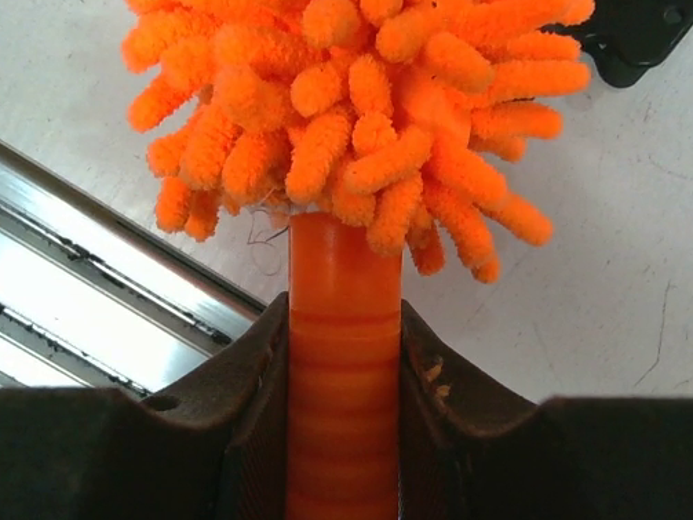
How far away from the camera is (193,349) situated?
0.18 meters

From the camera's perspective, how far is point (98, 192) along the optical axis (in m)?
0.17

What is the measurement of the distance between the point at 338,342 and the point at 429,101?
0.167ft

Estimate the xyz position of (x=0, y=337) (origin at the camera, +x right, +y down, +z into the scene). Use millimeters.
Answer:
(-114, 25, 180)

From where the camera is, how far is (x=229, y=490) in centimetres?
6.2

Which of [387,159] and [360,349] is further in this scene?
[360,349]

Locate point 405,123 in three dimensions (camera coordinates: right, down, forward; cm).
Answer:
(1.1, -2.5, 9.8)

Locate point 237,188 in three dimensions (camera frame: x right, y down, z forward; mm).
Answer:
(-19, -12, 93)

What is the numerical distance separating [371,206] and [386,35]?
0.096 ft

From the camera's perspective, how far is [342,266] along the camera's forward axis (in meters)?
0.11

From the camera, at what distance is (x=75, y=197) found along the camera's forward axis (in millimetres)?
176

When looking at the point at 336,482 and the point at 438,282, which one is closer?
the point at 336,482

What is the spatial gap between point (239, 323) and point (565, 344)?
111mm

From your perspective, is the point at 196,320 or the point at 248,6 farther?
the point at 196,320

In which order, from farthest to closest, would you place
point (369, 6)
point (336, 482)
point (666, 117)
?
point (666, 117) > point (336, 482) > point (369, 6)

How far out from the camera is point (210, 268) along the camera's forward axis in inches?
7.07

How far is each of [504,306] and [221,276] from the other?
9.5 cm

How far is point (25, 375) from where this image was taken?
18.1 cm

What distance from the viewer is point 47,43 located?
0.552 feet

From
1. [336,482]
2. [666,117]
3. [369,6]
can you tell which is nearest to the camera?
[369,6]

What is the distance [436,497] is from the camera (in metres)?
0.06

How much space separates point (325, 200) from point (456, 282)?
3.68 inches

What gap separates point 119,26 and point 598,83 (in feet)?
0.51
